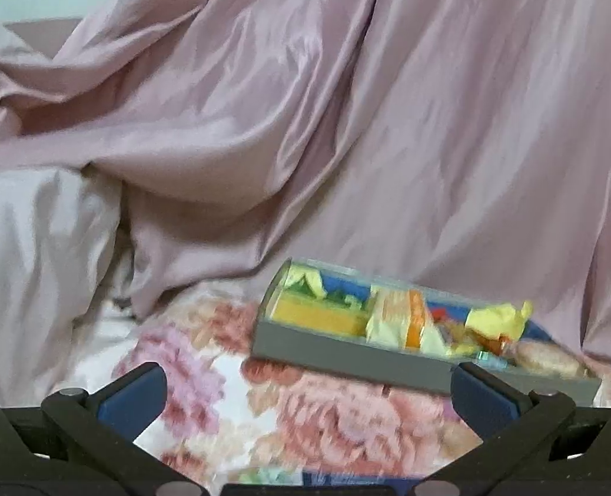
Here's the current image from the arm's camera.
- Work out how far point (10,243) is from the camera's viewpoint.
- 25.7 cm
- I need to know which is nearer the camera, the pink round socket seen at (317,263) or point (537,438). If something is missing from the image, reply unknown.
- unknown
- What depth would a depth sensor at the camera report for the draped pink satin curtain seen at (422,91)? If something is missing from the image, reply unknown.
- 62.9 cm
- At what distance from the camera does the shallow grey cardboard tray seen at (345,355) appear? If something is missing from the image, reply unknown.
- 35.5 cm
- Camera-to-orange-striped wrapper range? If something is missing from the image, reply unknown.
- 37.7 cm
